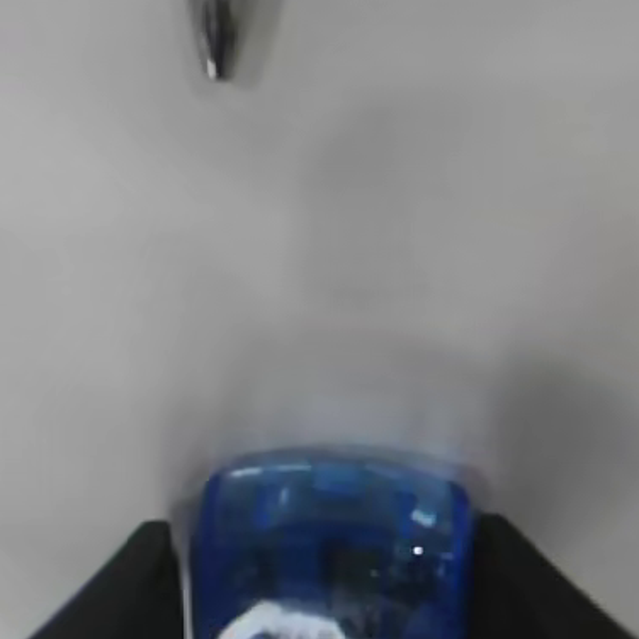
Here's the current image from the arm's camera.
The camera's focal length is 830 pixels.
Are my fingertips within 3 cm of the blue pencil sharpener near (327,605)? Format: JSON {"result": true}
